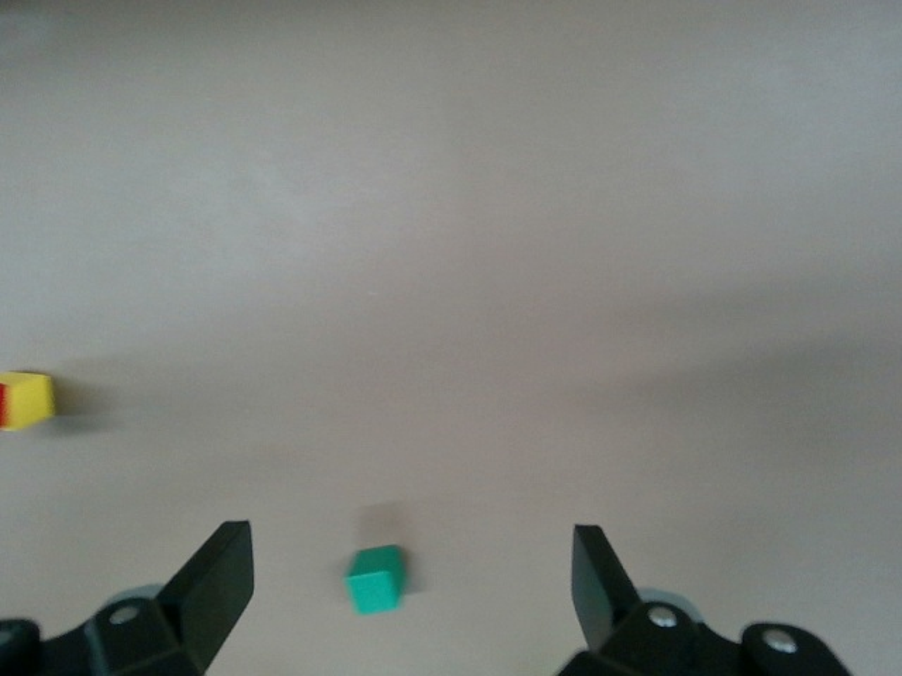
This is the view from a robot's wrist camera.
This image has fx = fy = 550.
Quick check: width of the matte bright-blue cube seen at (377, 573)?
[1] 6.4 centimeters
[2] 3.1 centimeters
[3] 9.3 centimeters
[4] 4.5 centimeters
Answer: 1
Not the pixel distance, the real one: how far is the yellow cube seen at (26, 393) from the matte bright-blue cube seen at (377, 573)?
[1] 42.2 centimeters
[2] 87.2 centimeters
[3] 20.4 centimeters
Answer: 1
